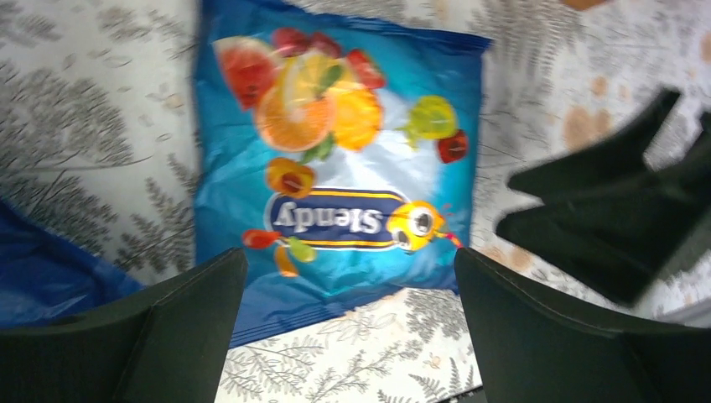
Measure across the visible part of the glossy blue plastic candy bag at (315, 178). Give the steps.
Actual size ≈ 17.3 cm
Edges: (203, 168), (471, 194)
Size in pixels = √((471 - 203)² + (194 - 168)²) = 269 px
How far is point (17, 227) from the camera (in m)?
0.157
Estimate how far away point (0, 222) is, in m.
0.155
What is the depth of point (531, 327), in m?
0.086
